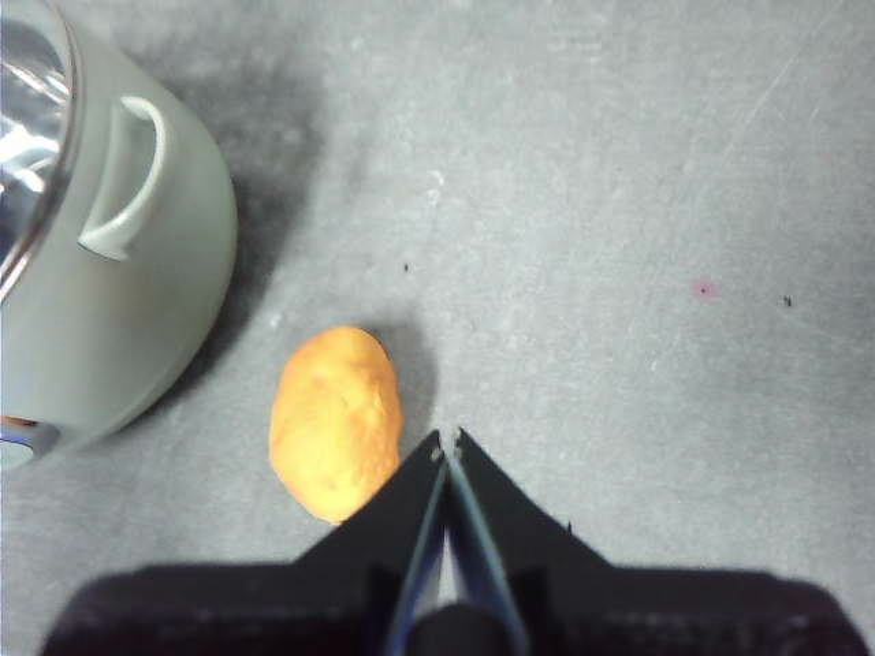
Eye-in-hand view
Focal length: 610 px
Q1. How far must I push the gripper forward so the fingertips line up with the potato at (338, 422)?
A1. 0.131 metres from the fingertips.

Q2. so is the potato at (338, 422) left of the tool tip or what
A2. yes

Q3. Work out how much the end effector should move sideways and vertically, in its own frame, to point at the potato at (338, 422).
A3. The gripper should go 0.050 metres left and 0.071 metres down.

